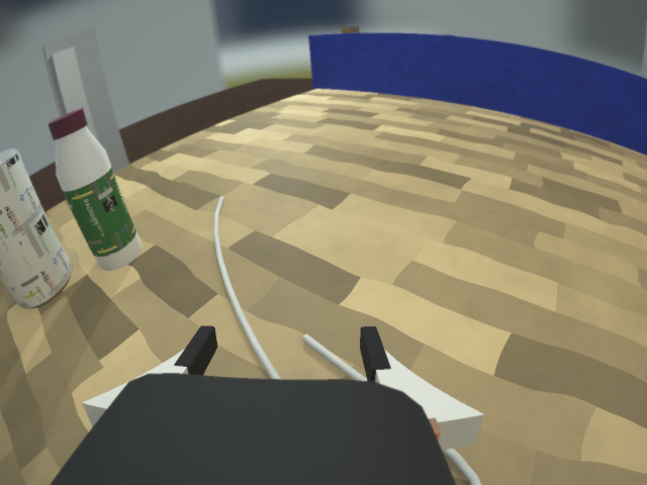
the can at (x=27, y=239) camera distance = 7.1 in.
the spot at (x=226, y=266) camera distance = 9.1 in.
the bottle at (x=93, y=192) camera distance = 7.9 in.
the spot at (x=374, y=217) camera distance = 10.6 in.
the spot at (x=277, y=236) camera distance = 10.1 in.
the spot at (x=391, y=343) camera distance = 6.6 in.
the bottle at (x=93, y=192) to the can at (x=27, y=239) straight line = 2.7 in.
